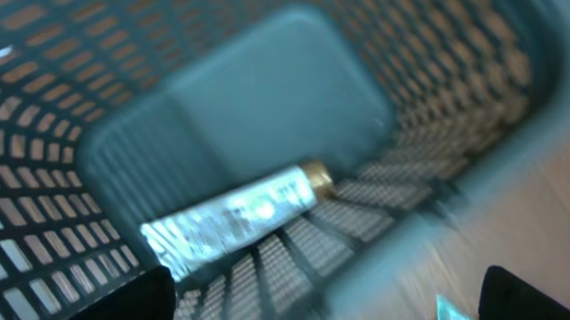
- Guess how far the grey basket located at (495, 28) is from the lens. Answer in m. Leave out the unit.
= 0.279
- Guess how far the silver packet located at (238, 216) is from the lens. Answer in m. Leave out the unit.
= 0.402
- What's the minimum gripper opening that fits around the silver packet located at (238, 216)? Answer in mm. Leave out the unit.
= 64
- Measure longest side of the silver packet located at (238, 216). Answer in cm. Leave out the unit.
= 22.0
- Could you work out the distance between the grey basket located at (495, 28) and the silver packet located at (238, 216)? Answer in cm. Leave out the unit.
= 31.1
